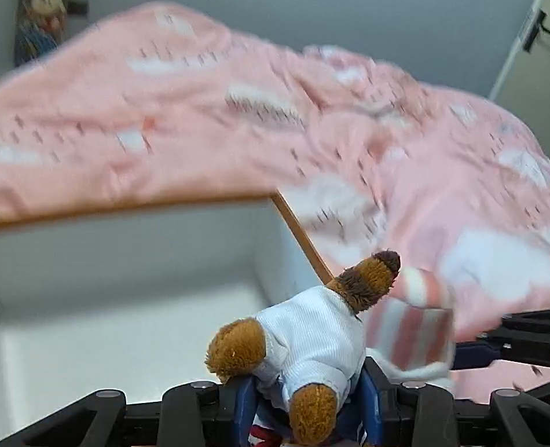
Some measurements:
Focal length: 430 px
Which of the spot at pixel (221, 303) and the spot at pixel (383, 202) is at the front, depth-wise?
The spot at pixel (221, 303), I think.
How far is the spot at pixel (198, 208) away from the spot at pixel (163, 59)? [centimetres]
It's about 69.4 centimetres.
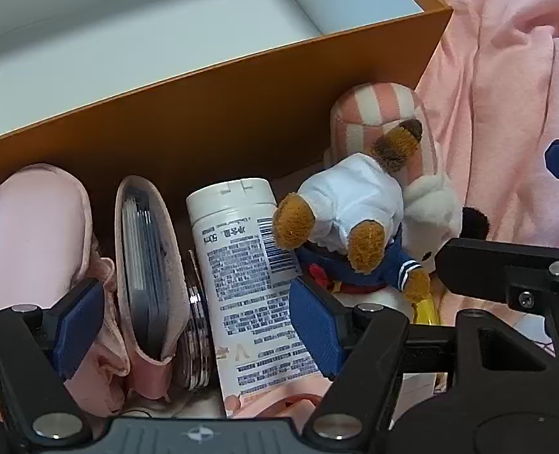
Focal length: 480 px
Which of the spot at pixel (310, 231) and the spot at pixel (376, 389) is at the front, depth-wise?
The spot at pixel (376, 389), I think.
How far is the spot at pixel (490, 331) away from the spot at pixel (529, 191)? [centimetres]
It's about 20.2 centimetres.
